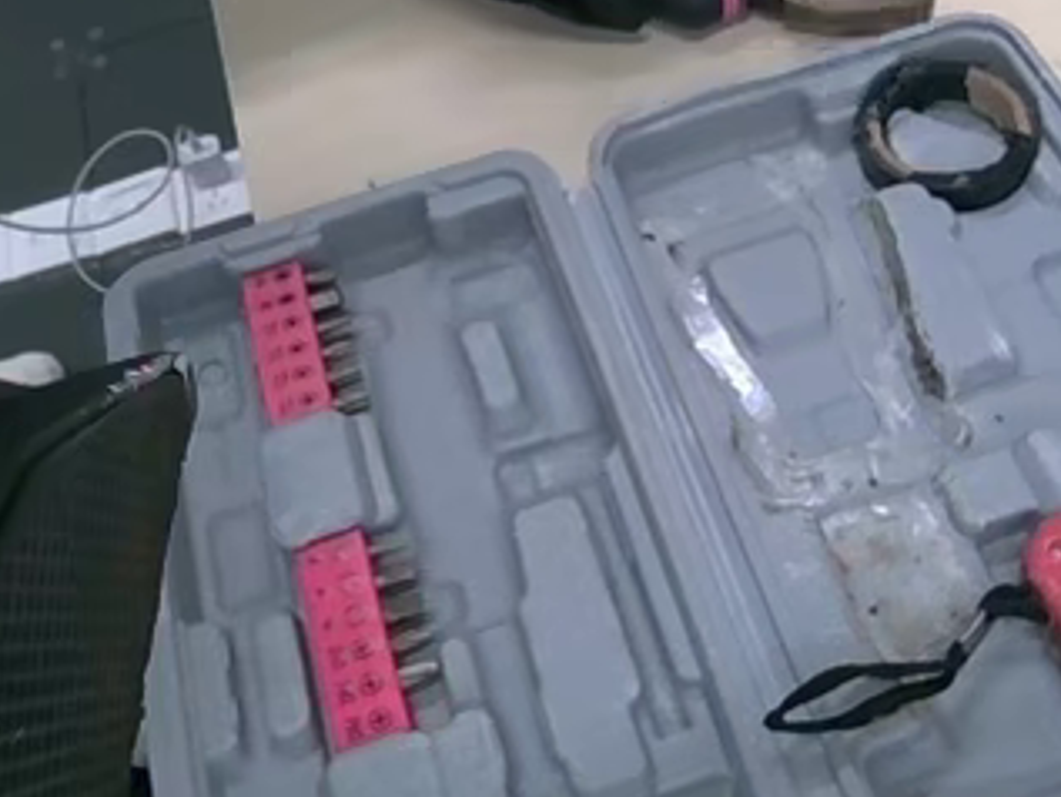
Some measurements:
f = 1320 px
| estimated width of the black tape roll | 4.4 centimetres |
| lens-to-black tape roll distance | 34.3 centimetres |
